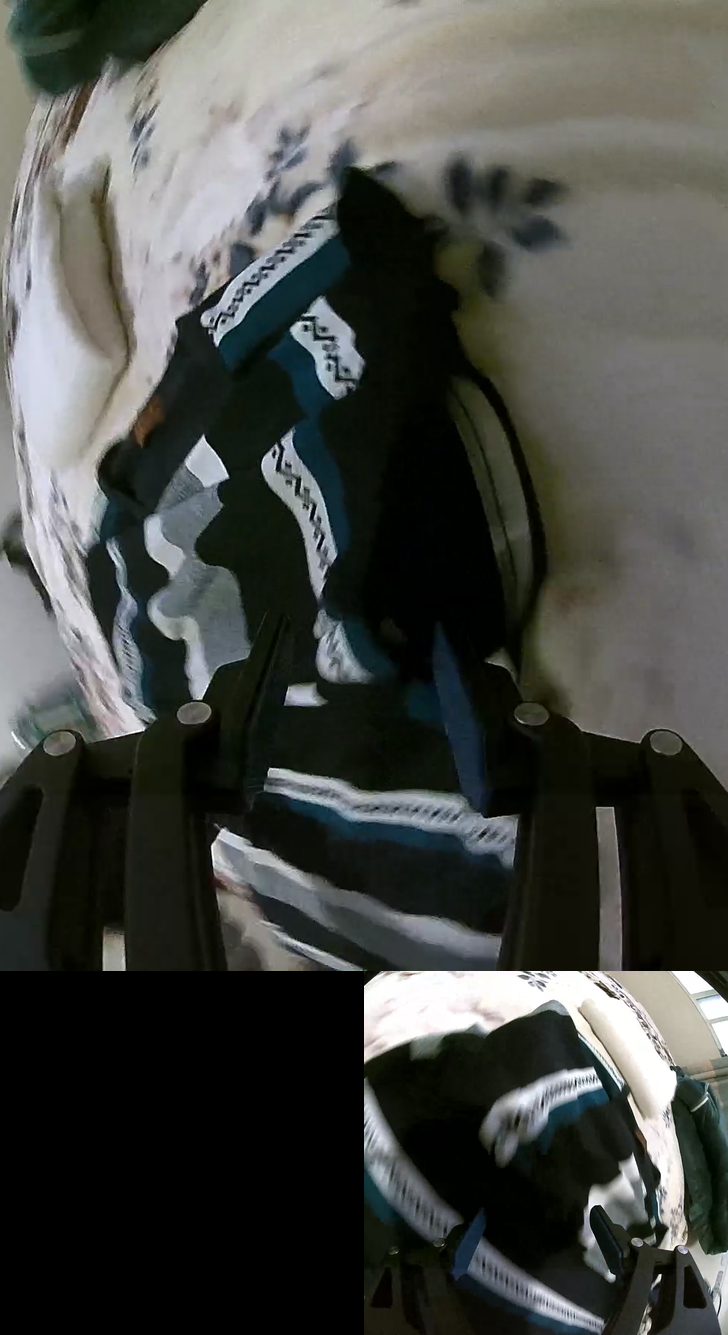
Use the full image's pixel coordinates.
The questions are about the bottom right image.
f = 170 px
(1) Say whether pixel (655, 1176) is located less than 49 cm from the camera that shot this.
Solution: yep
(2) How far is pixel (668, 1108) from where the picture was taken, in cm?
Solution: 40.0
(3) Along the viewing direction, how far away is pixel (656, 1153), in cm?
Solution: 28.4
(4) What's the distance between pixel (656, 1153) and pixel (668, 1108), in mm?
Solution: 231
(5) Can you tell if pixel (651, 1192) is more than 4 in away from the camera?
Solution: yep
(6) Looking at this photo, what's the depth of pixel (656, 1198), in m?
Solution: 0.256
